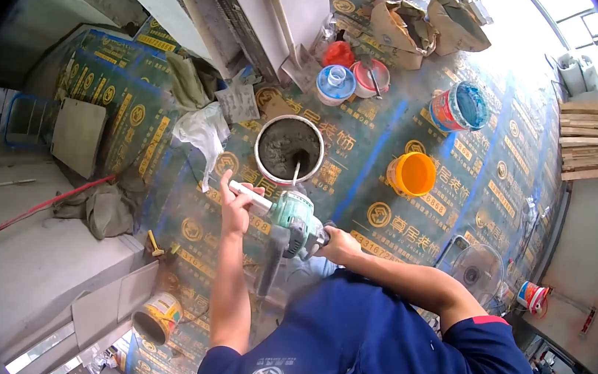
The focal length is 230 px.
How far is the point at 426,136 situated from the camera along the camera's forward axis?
1346 mm

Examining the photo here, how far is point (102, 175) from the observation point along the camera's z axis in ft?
4.11

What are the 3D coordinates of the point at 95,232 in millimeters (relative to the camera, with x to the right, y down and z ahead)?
(-1335, 269, 1011)

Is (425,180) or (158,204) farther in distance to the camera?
(158,204)

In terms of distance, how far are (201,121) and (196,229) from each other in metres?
0.67

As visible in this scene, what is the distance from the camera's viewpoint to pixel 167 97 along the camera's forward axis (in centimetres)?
128.4

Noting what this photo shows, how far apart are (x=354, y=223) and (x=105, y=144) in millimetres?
1917

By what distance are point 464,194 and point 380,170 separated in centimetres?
72.6

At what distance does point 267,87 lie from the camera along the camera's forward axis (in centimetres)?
133.9

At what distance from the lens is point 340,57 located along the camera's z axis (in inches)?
48.19

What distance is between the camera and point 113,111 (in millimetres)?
1274

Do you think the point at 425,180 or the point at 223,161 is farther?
the point at 223,161

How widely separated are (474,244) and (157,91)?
8.749 ft

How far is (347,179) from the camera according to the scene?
1340mm

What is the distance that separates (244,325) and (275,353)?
16.5 cm

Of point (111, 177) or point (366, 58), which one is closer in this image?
point (366, 58)

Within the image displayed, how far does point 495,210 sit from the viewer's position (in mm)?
1346

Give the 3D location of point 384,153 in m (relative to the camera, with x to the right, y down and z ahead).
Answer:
(0.536, -0.217, 1.350)

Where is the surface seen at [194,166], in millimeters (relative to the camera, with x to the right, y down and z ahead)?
(-652, -136, 1315)

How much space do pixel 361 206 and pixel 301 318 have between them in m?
1.09

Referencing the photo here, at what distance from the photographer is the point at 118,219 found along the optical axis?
1214mm
